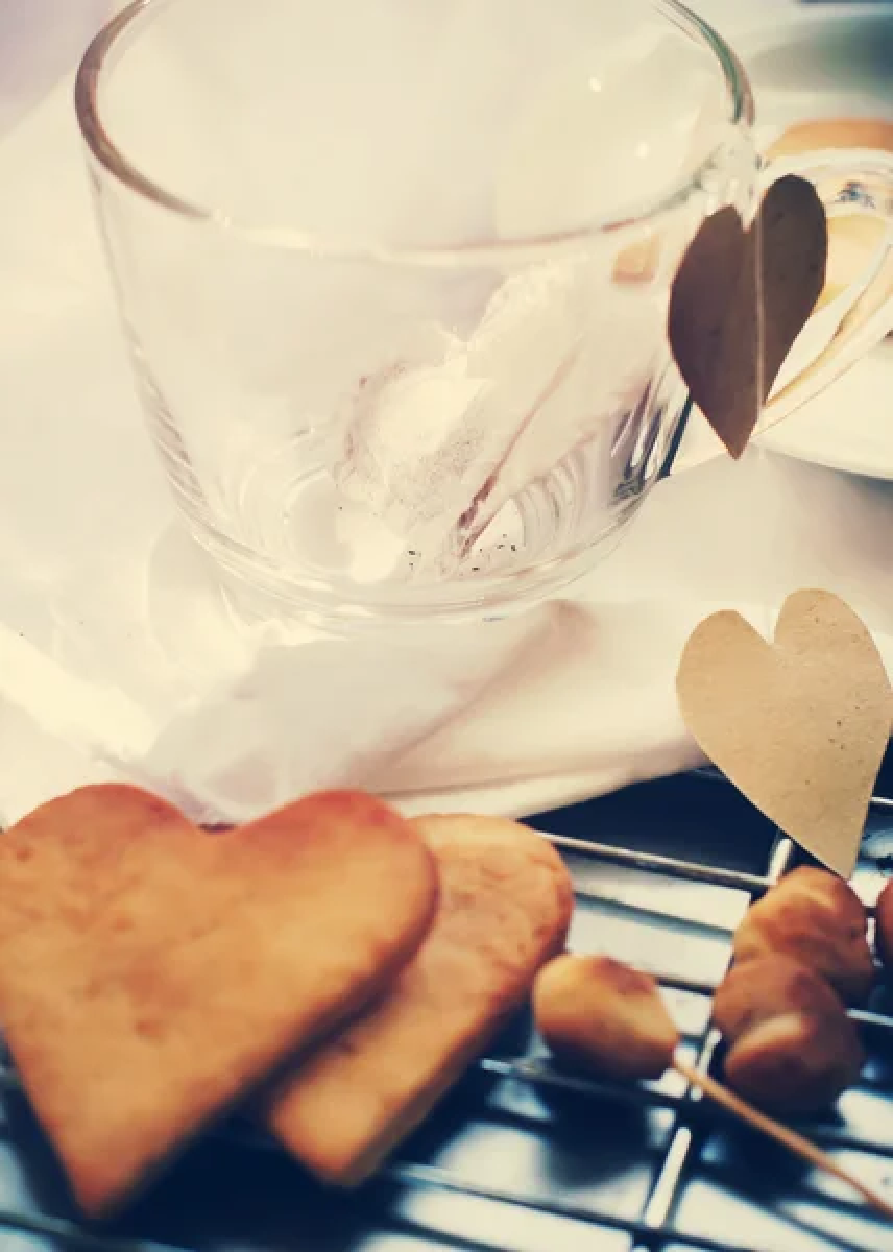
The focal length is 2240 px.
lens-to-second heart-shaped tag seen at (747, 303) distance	32.0 centimeters.
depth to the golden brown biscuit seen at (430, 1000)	28.8 centimeters.
